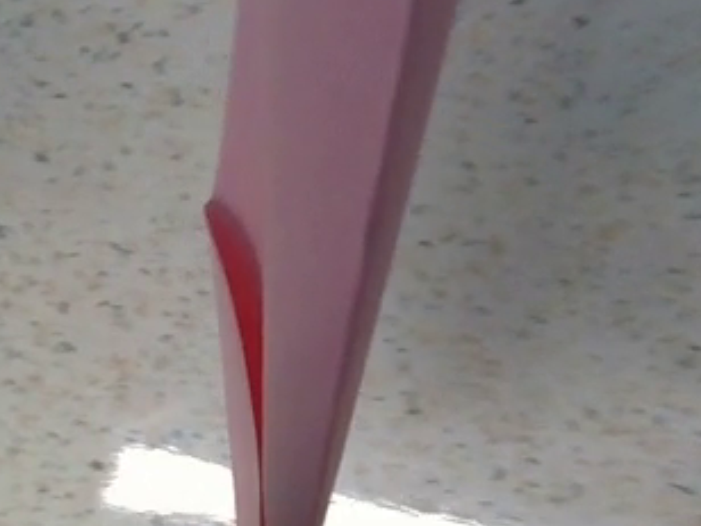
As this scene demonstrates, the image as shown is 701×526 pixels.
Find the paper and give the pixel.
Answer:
(328, 169)

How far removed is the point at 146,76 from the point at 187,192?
0.031 metres

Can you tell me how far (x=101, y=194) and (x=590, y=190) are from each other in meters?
0.125

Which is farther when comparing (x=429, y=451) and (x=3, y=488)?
(x=3, y=488)

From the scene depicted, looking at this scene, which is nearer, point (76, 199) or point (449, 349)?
point (449, 349)

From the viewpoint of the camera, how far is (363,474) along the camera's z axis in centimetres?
23.3

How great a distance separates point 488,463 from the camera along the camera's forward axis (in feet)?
0.733

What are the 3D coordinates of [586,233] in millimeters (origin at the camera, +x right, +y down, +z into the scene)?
(52, -6, 209)

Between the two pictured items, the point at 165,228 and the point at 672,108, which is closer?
the point at 672,108

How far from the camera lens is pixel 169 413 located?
24.6cm

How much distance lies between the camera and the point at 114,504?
257mm

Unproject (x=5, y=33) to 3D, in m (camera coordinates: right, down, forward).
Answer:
(-0.093, -0.062, 0.241)

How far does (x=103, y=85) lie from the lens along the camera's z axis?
0.236 meters

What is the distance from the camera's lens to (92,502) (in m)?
0.258

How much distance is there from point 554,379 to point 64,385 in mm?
138

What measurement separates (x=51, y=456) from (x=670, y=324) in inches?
6.94

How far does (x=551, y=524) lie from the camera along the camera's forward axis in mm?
221

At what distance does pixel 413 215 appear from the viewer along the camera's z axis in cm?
21.9
